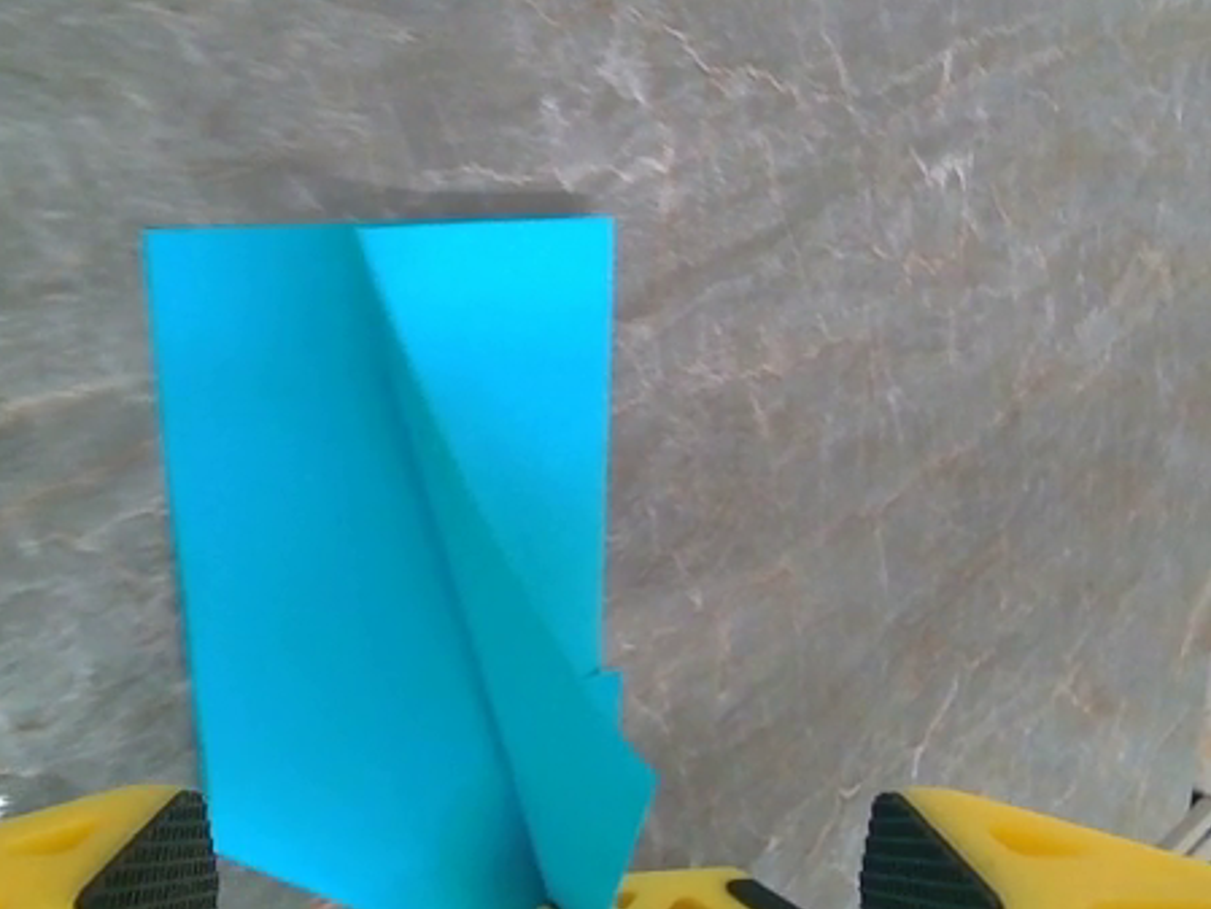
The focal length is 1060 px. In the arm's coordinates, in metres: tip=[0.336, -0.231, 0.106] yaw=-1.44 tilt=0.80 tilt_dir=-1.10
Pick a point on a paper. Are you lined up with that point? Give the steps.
Paper: pixel (384, 397)
Where the gripper would land if it went straight down: (107, 585)
Error right in the picture: about 0.049 m
Error up in the picture: about 0.023 m
Picture right, in the arm's axes = (cos(yaw), sin(yaw)) = (cos(-1.44), sin(-1.44)) = (0.130, -0.991)
Picture up, in the arm's axes = (-sin(yaw), cos(yaw)) = (0.991, 0.130)
Move = error right * picture right + error up * picture up = 0.049 * (0.130, -0.991) + 0.023 * (0.991, 0.130) = (0.029, -0.046) m
Goal = tip + move = (0.336, -0.231) + (0.029, -0.046) = (0.365, -0.277) m
Length of the move = sqrt(0.029^2 + (-0.046)^2) = 0.054 m
Lined up (within 0.02 m)? 0.054 >= 0.02, so no
